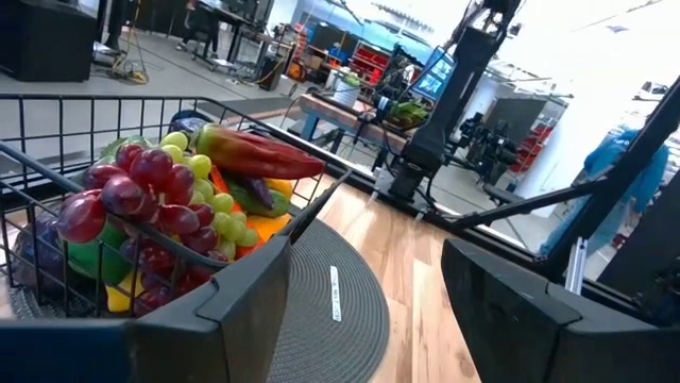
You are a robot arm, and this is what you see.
does the spot at column 627, row 67 sit further than 400 in away from the lens
(Y/N) -> N
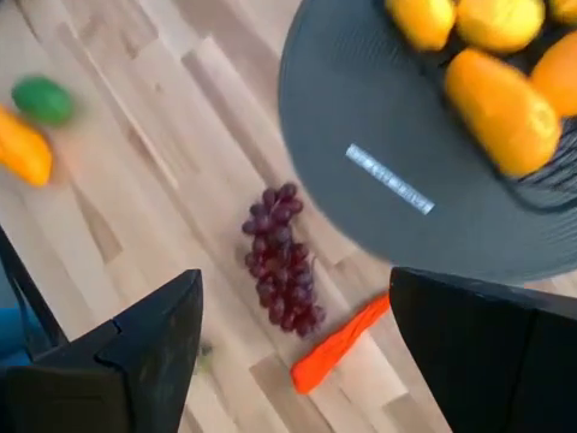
does the spot at column 164, row 76 sit further than 34 in away from the lens
(Y/N) -> N
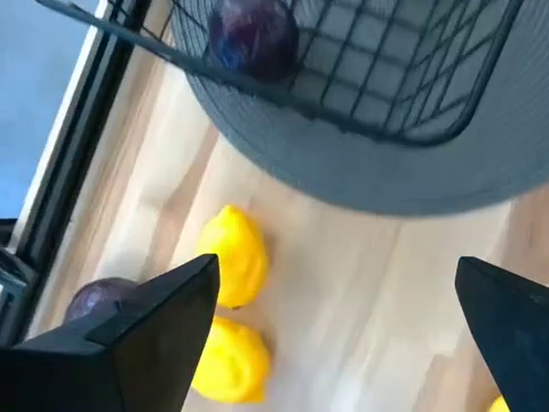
does the spot at column 391, row 74 sit further than 5 in away from the lens
(Y/N) -> Y
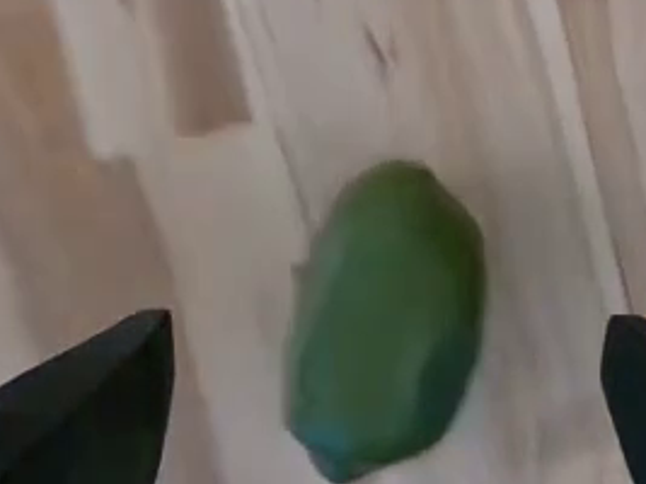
does the spot at column 148, row 100 sit further than 3.5 in away from the lens
(Y/N) -> Y
